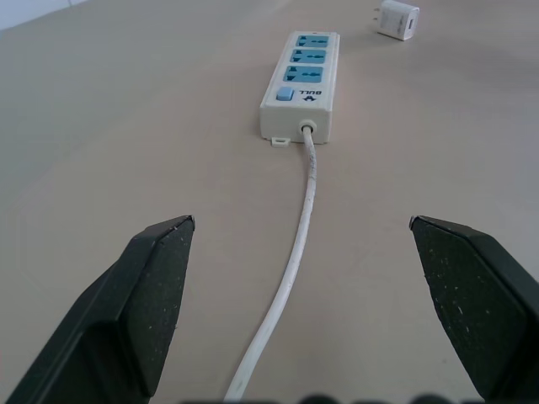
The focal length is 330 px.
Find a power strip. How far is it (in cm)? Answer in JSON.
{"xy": [298, 98], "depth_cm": 25.3}
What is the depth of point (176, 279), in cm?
8.4
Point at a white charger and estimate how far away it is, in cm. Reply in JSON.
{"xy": [397, 17], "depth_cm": 40.5}
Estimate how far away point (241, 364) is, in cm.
13.7
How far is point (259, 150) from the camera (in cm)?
25.8
